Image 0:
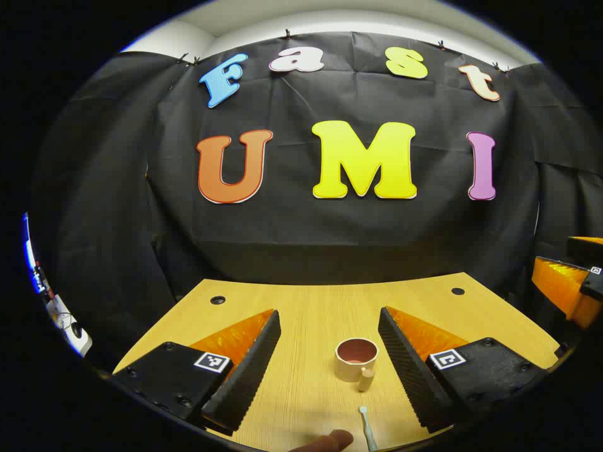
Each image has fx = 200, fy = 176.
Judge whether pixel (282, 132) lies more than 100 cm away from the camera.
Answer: No
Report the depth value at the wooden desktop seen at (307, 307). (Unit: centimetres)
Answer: 49.9
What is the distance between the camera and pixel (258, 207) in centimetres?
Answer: 68.1
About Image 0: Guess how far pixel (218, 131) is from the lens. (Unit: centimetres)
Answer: 67.4
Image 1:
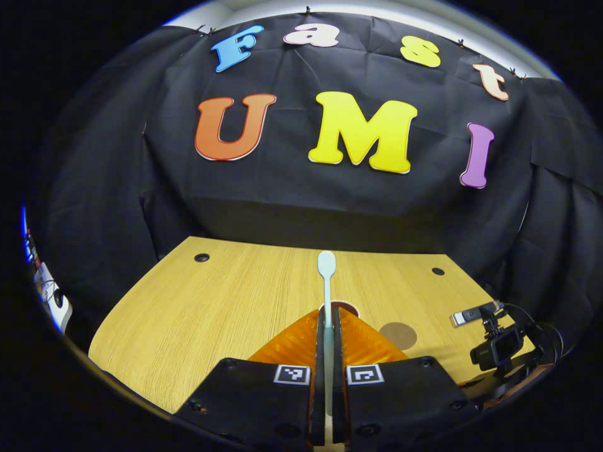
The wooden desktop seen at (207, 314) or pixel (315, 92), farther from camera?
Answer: pixel (315, 92)
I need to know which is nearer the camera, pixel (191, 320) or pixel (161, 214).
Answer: pixel (191, 320)
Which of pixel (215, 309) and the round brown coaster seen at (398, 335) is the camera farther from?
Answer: pixel (215, 309)
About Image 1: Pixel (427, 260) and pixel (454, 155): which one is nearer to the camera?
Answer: pixel (454, 155)
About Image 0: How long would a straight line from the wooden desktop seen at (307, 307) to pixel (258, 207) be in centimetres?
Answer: 40.3
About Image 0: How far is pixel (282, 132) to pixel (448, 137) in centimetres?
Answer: 64.3
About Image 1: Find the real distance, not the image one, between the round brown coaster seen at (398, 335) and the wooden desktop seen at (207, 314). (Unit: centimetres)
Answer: 42.3
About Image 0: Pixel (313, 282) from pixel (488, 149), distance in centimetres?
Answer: 93.2
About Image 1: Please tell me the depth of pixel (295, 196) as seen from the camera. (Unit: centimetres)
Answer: 65.3
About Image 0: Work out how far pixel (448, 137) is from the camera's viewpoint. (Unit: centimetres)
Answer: 55.0
